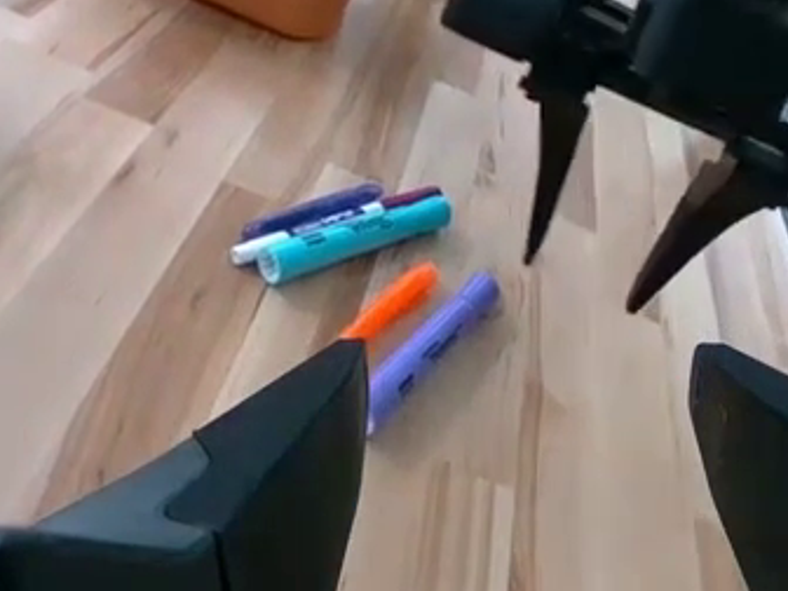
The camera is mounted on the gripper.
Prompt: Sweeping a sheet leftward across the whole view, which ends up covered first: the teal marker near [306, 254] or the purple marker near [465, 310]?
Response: the purple marker

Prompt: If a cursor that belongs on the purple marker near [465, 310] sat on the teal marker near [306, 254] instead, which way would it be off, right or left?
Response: left

